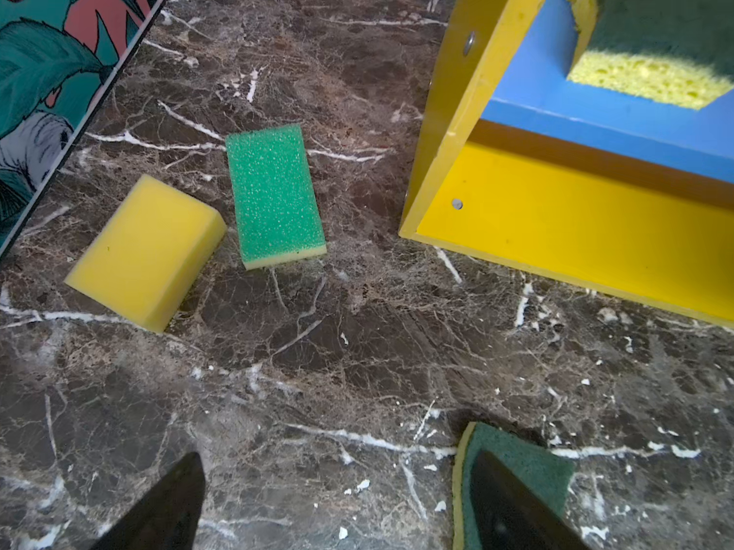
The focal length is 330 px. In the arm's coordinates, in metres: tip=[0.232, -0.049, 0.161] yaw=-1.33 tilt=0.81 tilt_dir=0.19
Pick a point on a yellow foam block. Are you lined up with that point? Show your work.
Yellow foam block: pixel (140, 264)
Going straight down, the gripper lands at: (318, 433)
Error right in the picture ~ -0.134 m
Error up in the picture ~ 0.110 m
Picture right, in the arm's axes = (cos(yaw), sin(yaw)) = (cos(-1.33), sin(-1.33)) = (0.238, -0.971)
Picture up, in the arm's axes = (-sin(yaw), cos(yaw)) = (0.971, 0.238)
Move = error right * picture right + error up * picture up = -0.134 * (0.238, -0.971) + 0.110 * (0.971, 0.238) = (0.075, 0.156) m
Target = tip + move = (0.232, -0.049) + (0.075, 0.156) = (0.307, 0.107) m
Distance to move = sqrt(0.075**2 + 0.156**2) = 0.173 m
Lined up (within 0.02 m)? 0.173 >= 0.02, so no
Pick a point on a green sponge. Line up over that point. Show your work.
Green sponge: pixel (280, 229)
Going straight down, the gripper lands at: (318, 433)
Error right in the picture ~ -0.034 m
Error up in the picture ~ 0.144 m
Picture right, in the arm's axes = (cos(yaw), sin(yaw)) = (cos(-1.33), sin(-1.33)) = (0.238, -0.971)
Picture up, in the arm's axes = (-sin(yaw), cos(yaw)) = (0.971, 0.238)
Move = error right * picture right + error up * picture up = -0.034 * (0.238, -0.971) + 0.144 * (0.971, 0.238) = (0.132, 0.067) m
Target = tip + move = (0.232, -0.049) + (0.132, 0.067) = (0.364, 0.018) m
Distance to move = sqrt(0.132**2 + 0.067**2) = 0.148 m
Lined up before the move (within 0.02 m)? 0.148 >= 0.02, so no
